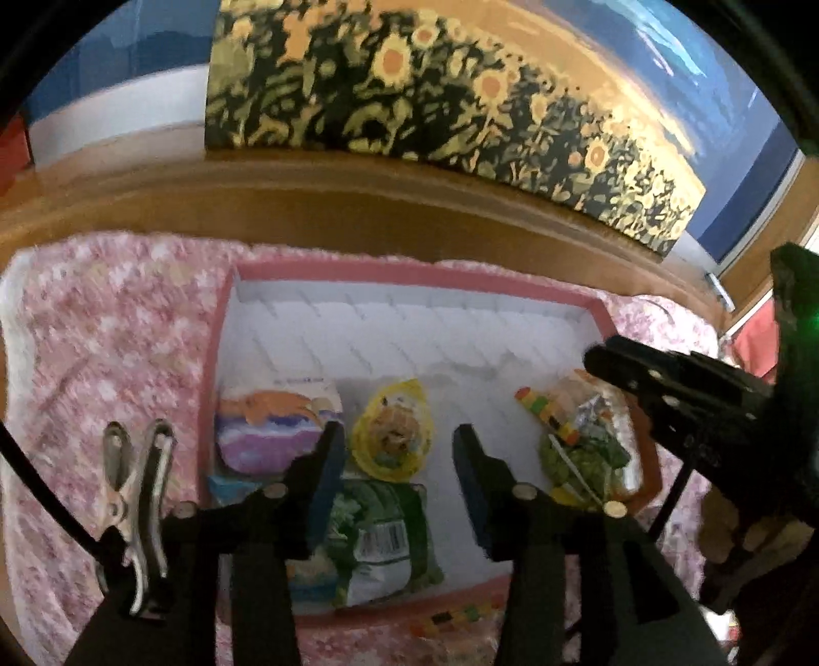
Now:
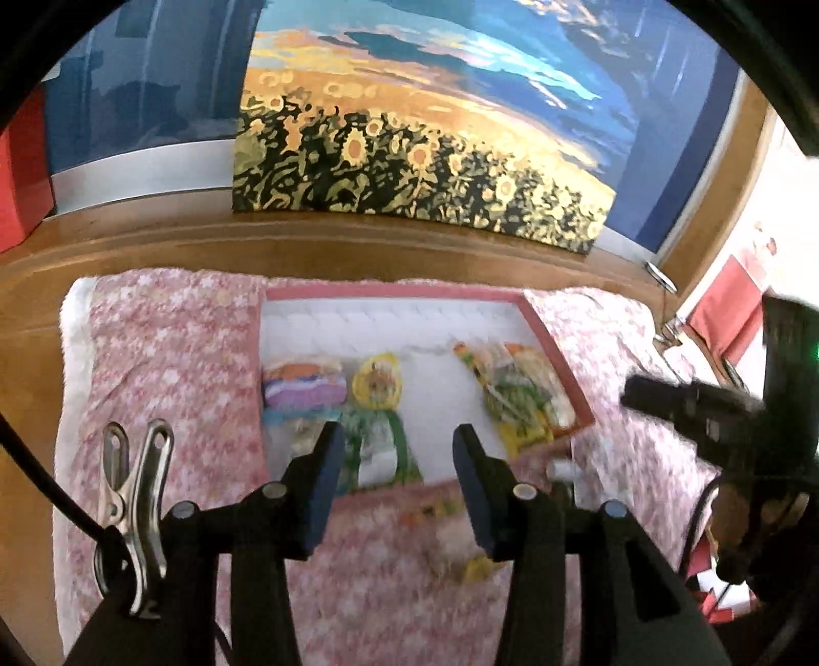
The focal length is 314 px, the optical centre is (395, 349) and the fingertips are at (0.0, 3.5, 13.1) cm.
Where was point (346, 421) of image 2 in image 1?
[339, 507]
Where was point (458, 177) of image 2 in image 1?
[541, 126]
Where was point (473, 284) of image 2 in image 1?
[541, 277]
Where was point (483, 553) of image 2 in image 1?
out of view
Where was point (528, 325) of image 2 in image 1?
[603, 340]
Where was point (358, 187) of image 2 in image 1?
[394, 118]
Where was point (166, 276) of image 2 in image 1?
[109, 245]
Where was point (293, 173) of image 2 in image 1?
[294, 92]
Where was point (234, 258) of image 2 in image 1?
[204, 215]
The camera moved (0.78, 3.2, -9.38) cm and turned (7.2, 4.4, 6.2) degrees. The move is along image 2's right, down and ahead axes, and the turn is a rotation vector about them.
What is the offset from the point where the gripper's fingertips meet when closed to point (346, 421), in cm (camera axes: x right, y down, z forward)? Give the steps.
Match in image 1: (339, 507)
Lens distortion: large, but it mostly cancels out here
Corrected for the turn = (339, 507) rotated by (-7.2, -4.4, -6.2) degrees = (330, 570)
Parallax in y = 570 − 421 = 149 px
Pixels from centre = 570 − 349 = 221 px
Depth = (focal length × move down − pixels from centre × move ahead) / parallax = (314 × 3.2 − 221 × (-9.38)) / 149 = (1004.8 − (-2072.98)) / 149 = 3077.78 / 149 = 20.7 cm
Right of the camera = (x − centre x) × depth / focal length = (346 − 395) × 20.7 / 314 = -3.2 cm
Down from the camera = (y − centre y) × depth / focal length = (421 − 349) × 20.7 / 314 = 4.7 cm
Offset = (right, down, depth) − fingertips = (-3.2, 4.7, 20.7) − (0.0, 3.5, 13.1) = (-3.2, 1.2, 7.6) cm
Between the fingers? no
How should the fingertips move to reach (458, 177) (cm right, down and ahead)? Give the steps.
Match in image 1: (541, 126)
Lens distortion: too large to triangulate
Estimated depth ≈ 27.9 cm
Right of the camera ≈ 6.3 cm
Down from the camera ≈ -17.4 cm
Offset = (right, down, depth) − fingertips = (6.3, -17.4, 27.9) − (0.0, 3.5, 13.1) = (6.3, -20.9, 14.8) cm
Between the fingers? no
